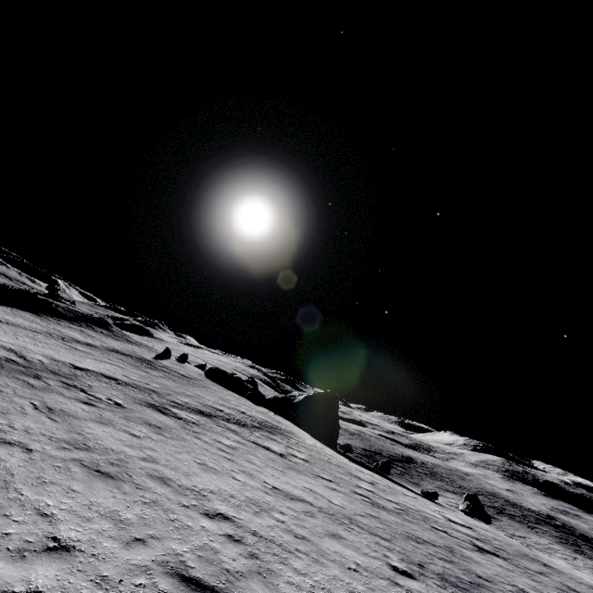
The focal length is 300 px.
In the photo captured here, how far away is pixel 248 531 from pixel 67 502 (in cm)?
433

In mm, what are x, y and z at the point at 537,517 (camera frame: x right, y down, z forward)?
(47292, 43298, 58094)

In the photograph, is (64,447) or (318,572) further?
(64,447)

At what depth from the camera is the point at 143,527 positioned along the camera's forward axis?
20.8 ft

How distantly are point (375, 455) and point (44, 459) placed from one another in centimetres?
6832

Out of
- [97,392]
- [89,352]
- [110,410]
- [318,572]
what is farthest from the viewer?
[89,352]

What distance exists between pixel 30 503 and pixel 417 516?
16.4 metres

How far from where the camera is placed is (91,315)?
158 ft

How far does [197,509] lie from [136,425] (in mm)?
6040

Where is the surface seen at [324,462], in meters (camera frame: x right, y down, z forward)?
(1.82, 10.74, 19.14)

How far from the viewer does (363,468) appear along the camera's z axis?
81.0 ft

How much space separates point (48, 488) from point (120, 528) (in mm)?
1870

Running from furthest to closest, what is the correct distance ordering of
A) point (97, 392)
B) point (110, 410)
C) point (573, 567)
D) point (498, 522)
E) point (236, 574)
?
point (498, 522)
point (573, 567)
point (97, 392)
point (110, 410)
point (236, 574)

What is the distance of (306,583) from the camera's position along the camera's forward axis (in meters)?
6.66

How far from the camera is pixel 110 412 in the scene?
12.7m

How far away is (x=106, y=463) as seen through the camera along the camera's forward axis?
27.4 ft

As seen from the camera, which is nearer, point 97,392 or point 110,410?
point 110,410

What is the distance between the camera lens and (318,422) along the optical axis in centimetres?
3675

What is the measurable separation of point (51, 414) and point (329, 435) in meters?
32.4

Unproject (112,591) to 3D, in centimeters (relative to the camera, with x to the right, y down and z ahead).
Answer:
(-286, 458, 461)

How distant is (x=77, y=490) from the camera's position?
6.68 m

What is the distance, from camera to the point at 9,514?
5277 millimetres
